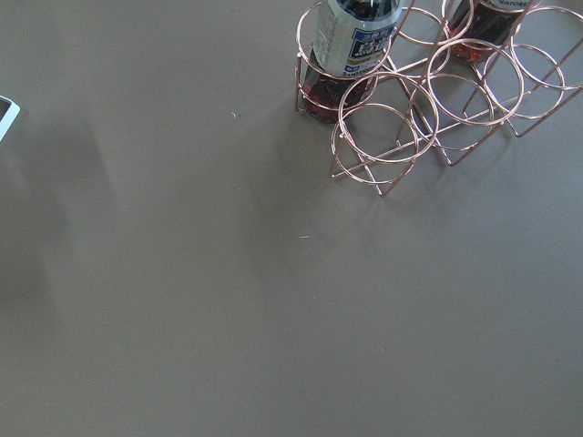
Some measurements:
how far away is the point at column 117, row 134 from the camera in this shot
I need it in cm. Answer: 48 centimeters.
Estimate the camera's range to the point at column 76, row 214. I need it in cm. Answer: 46 centimeters.
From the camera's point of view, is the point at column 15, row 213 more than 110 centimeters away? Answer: No.
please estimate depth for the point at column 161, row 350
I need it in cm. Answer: 43 centimeters.
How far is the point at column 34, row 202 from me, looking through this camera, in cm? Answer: 46 centimeters.
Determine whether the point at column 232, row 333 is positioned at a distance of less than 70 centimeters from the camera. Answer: Yes.
